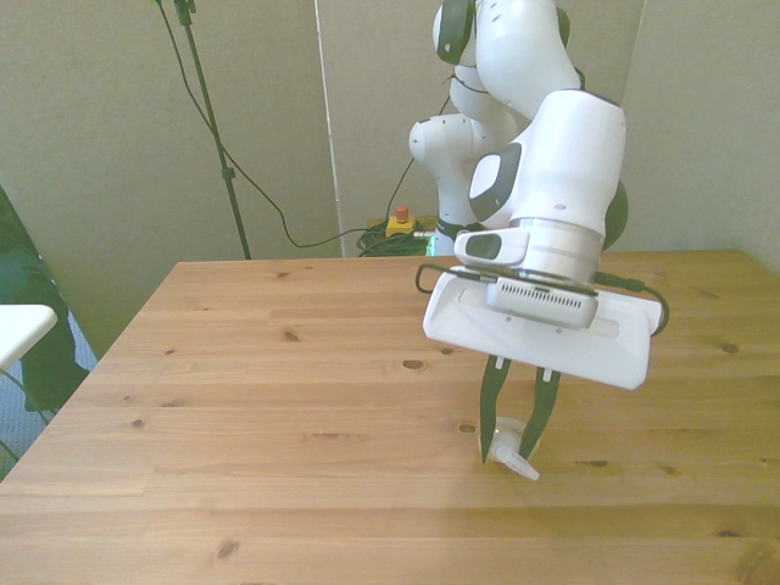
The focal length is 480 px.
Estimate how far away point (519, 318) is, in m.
0.43
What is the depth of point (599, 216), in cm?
41.4
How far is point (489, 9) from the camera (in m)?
0.60
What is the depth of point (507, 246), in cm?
42.3
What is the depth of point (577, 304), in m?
0.42
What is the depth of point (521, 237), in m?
0.42
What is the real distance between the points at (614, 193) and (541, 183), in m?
0.07
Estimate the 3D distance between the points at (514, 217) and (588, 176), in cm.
6.9
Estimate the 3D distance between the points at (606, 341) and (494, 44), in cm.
39.5
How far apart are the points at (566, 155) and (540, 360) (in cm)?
17.9
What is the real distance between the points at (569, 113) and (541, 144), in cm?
3.3
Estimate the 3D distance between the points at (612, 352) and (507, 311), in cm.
9.4
